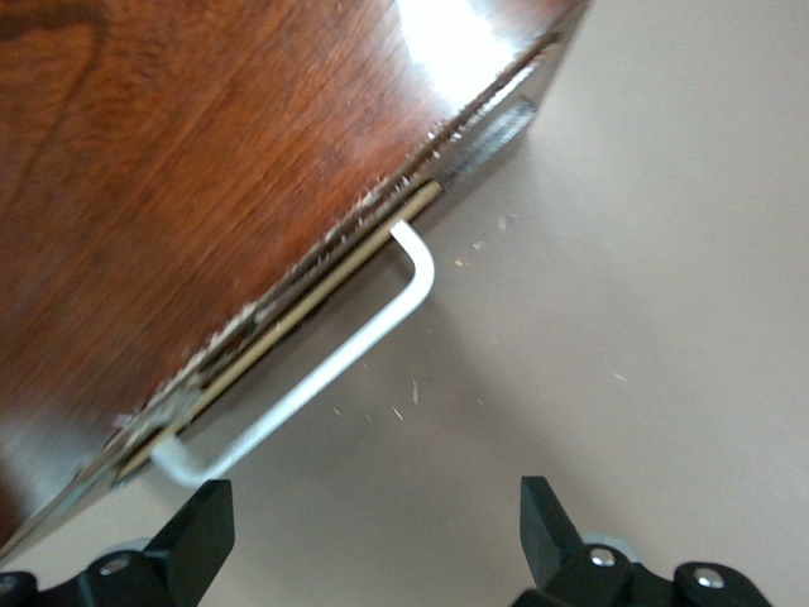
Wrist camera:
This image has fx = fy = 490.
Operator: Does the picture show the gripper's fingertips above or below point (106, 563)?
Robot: Above.
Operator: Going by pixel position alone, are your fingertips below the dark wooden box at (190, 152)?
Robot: Yes.
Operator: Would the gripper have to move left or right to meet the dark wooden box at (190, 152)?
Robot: Left.
